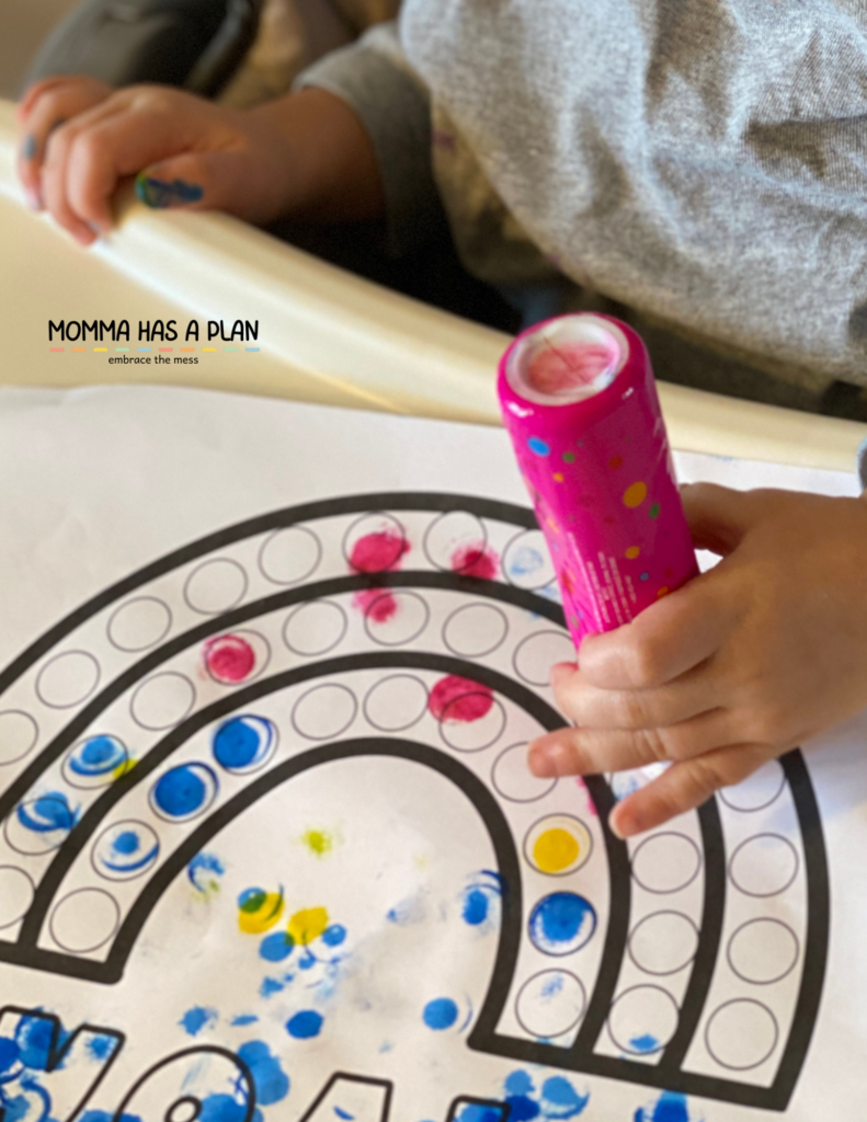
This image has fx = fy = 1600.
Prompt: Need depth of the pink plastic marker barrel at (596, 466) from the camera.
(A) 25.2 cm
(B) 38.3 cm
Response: B

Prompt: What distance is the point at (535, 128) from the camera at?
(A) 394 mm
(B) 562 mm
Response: B

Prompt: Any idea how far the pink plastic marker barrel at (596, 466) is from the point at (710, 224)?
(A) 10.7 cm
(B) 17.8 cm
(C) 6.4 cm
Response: B

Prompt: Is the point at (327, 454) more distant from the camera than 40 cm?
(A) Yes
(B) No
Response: A

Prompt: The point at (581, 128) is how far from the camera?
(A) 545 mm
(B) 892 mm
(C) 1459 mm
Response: A

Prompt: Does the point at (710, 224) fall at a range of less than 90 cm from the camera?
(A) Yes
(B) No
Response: A

